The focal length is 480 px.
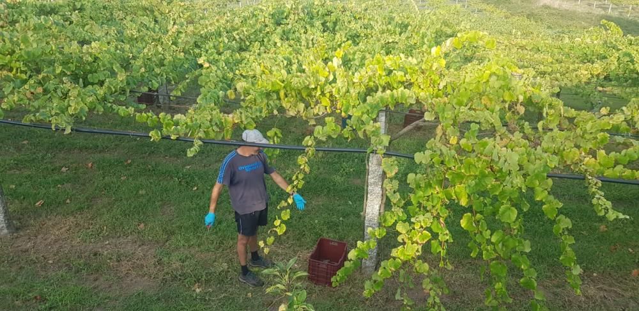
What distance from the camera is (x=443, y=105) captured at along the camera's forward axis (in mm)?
3832

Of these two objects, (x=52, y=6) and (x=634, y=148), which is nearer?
(x=634, y=148)

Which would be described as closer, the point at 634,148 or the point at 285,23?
the point at 634,148

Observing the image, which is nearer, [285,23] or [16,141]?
[16,141]

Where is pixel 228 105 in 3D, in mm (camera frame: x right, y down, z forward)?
(-1998, -1101, 10523)

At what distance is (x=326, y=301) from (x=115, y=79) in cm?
330

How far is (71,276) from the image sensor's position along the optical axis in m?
4.91

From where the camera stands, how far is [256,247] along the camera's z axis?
5062 mm

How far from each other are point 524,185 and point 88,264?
4.39m

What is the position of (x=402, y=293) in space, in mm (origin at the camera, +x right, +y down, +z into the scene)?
(833, 1386, 4828)

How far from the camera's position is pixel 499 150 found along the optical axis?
321cm

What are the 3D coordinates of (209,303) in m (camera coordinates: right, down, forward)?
(-1.06, 1.42, 4.60)

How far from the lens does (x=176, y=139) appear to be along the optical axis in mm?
4375

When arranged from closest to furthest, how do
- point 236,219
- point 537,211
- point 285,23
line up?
point 236,219
point 537,211
point 285,23

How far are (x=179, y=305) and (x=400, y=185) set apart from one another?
3.66 metres

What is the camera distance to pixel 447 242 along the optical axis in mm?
5375

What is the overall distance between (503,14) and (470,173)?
1031 inches

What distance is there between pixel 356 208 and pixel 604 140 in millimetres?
3403

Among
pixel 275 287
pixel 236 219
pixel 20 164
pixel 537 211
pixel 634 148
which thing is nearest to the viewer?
pixel 634 148

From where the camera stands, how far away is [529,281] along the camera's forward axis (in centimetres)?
329

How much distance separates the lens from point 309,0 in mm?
13148

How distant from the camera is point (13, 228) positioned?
5.60 metres

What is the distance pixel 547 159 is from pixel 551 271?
2454 millimetres
